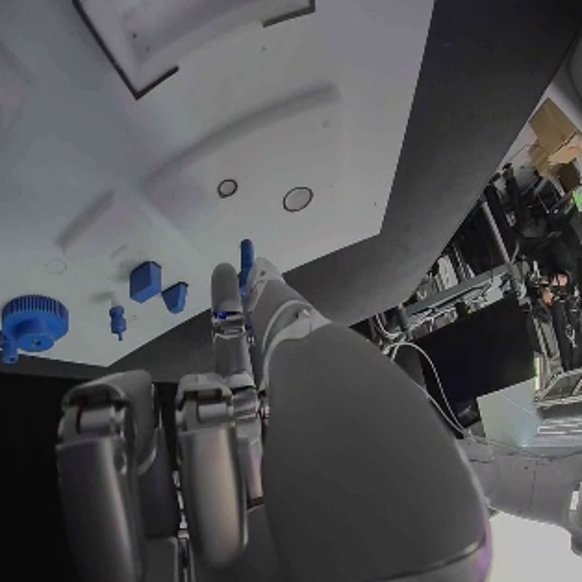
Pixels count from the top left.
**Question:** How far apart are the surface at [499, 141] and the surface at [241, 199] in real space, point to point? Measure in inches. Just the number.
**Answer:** 9.6

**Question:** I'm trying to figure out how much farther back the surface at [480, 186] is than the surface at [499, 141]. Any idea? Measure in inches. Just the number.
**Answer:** 2.5

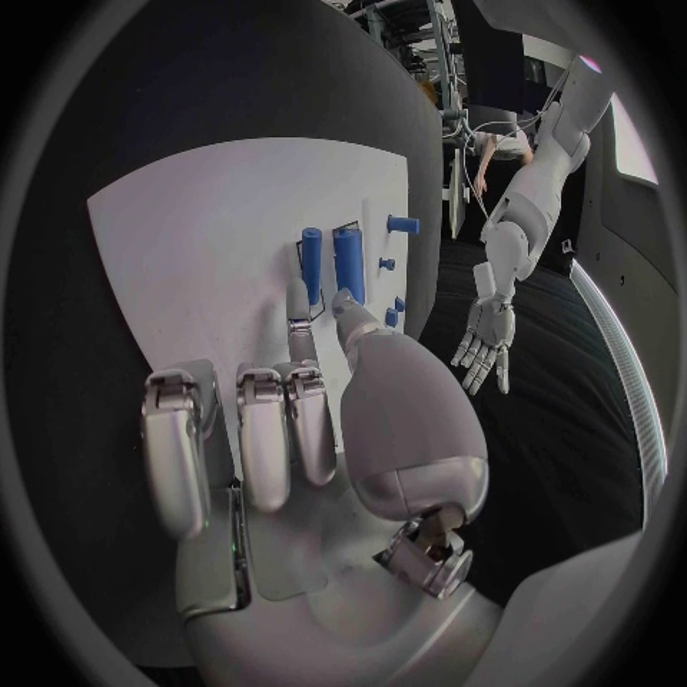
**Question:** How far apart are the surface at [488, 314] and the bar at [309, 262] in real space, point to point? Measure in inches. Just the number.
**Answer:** 14.5

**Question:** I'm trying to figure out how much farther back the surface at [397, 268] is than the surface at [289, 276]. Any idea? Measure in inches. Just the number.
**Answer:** 6.5

